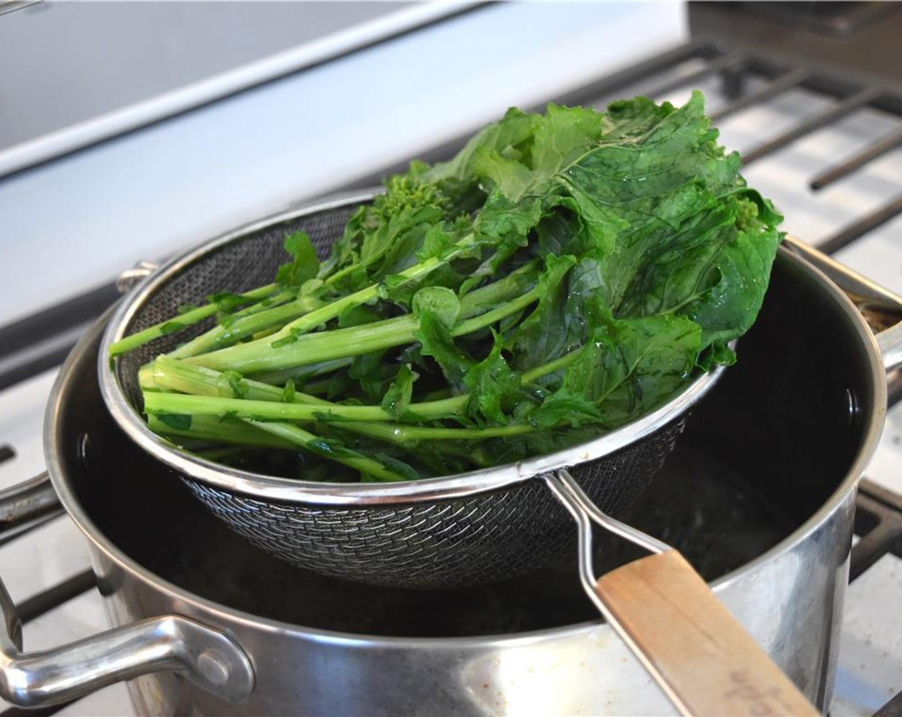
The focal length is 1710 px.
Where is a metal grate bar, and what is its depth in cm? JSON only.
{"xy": [815, 123], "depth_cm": 79.8}
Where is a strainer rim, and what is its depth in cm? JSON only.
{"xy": [345, 491], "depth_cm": 50.0}
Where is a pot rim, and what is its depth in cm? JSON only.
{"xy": [485, 639], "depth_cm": 46.0}
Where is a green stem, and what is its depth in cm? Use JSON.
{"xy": [312, 415], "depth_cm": 52.4}
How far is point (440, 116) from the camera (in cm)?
84.1
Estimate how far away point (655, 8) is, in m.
0.927
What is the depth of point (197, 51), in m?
0.723
